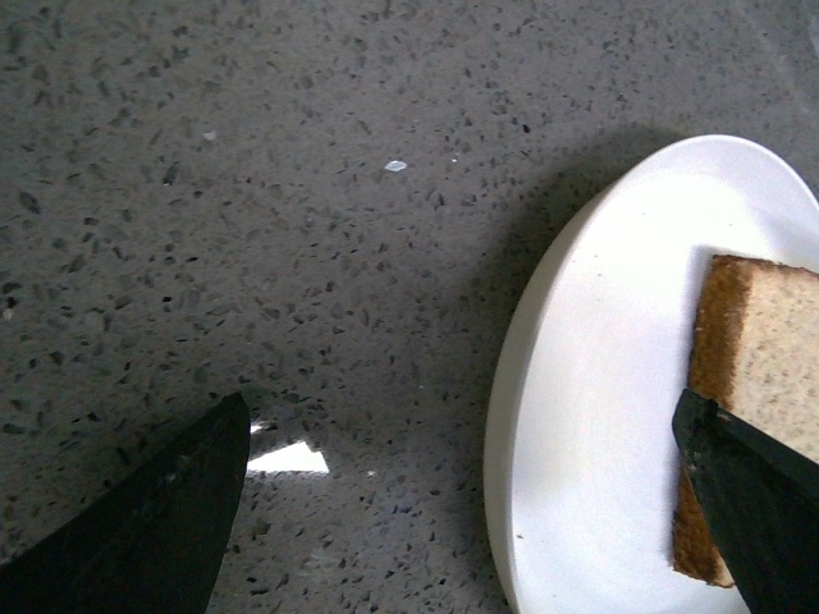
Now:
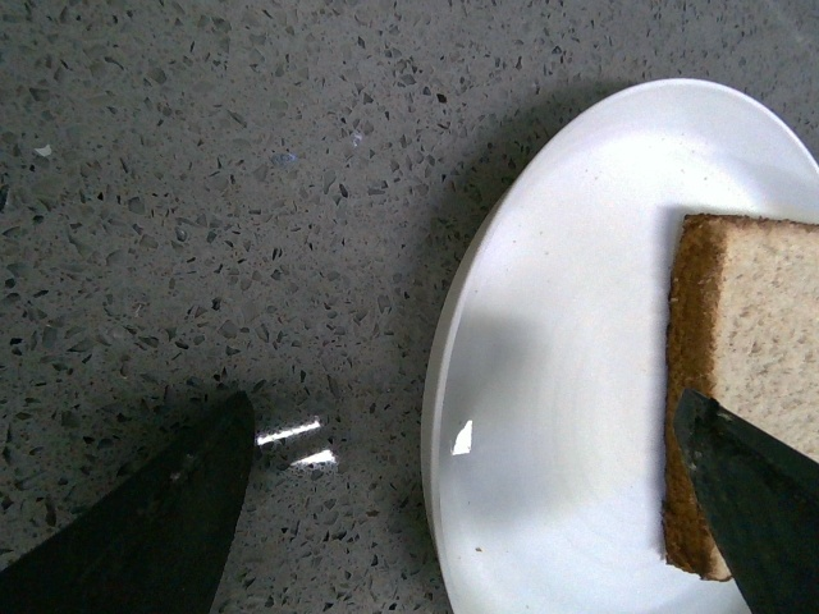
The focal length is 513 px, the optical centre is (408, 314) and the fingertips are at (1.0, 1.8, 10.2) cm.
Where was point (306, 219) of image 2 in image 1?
[409, 221]
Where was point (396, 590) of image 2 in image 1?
[446, 566]
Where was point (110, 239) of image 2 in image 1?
[252, 219]
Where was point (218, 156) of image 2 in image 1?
[345, 157]
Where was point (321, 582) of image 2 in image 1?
[387, 551]
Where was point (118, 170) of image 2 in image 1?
[265, 159]
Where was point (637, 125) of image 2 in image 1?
[685, 172]
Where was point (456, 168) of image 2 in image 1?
[532, 191]
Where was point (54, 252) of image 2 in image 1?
[206, 224]
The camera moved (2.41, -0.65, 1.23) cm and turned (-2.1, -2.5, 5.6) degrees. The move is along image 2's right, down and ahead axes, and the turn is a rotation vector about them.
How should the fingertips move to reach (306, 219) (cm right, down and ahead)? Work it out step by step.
In image 1: (409, 221)
Lens distortion: small
Corrected for the turn = (409, 221) rotated by (2.1, 2.5, -5.6) degrees = (421, 201)
Parallax in x = 421 − 306 = 115 px
Pixels from centre = 421 − 408 = 13 px
Depth = (focal length × move right − pixels from centre × move ahead) / parallax = (513 × 2.41 − 13 × 1.23) / 115 = (1236.33 − 15.99) / 115 = 1220.34 / 115 = 10.6 cm
Right of the camera = (x − centre x) × depth / focal length = (306 − 408) × 10.6 / 513 = -2.1 cm
Down from the camera = (y − centre y) × depth / focal length = (219 − 314) × 10.6 / 513 = -2.0 cm
Offset = (right, down, depth) − fingertips = (-2.1, -2.0, 10.6) − (1.0, 1.8, 10.2) = (-3.1, -3.8, 0.4) cm
If I closed now, would that point be between the fingertips? no
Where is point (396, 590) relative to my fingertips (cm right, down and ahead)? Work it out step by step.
In image 1: (446, 566)
Lens distortion: small
Corrected for the turn = (446, 566) rotated by (2.1, 2.5, -5.6) degrees = (491, 538)
Parallax in x = 491 − 396 = 95 px
Pixels from centre = 491 − 408 = 83 px
Depth = (focal length × move right − pixels from centre × move ahead) / parallax = (513 × 2.41 − 83 × 1.23) / 95 = (1236.33 − 102.09) / 95 = 1134.24 / 95 = 11.9 cm
Right of the camera = (x − centre x) × depth / focal length = (396 − 408) × 11.9 / 513 = -0.3 cm
Down from the camera = (y − centre y) × depth / focal length = (590 − 314) × 11.9 / 513 = 6.4 cm
Offset = (right, down, depth) − fingertips = (-0.3, 6.4, 11.9) − (1.0, 1.8, 10.2) = (-1.3, 4.6, 1.7) cm
If I closed now, would that point be between the fingertips? no
